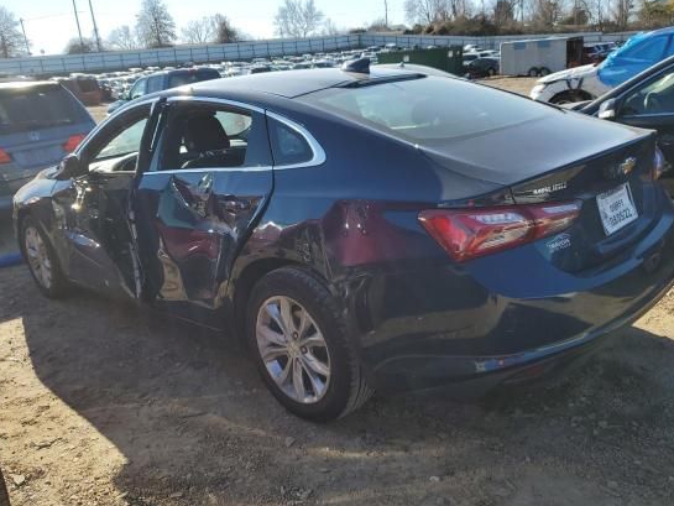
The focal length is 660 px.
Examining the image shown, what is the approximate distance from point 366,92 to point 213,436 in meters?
1.83

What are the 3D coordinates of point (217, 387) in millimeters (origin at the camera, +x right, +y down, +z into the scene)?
(-646, 725, 3557)

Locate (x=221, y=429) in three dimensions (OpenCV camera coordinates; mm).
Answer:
(-547, 841, 3148)

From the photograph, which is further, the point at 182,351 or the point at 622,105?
the point at 622,105

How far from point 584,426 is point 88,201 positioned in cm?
320

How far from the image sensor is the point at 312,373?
296 cm

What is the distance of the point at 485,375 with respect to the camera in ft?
7.91

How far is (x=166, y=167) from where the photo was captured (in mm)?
3620

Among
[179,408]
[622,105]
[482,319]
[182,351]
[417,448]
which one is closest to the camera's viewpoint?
[482,319]

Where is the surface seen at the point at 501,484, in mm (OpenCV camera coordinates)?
(636, 893, 2545)

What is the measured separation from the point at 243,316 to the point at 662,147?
3435 mm

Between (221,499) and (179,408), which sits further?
(179,408)

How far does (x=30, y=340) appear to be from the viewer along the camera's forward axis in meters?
4.50

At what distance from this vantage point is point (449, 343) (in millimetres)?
2446

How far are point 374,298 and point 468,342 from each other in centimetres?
40

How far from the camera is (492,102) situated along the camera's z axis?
3404 millimetres

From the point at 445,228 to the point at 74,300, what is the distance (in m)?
3.74

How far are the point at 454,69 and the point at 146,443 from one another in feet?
117

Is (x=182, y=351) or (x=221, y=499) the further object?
(x=182, y=351)

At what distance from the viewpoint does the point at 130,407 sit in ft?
11.3

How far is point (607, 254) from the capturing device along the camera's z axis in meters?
2.60

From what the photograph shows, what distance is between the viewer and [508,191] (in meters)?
2.36

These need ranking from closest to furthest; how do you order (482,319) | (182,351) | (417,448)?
(482,319) → (417,448) → (182,351)
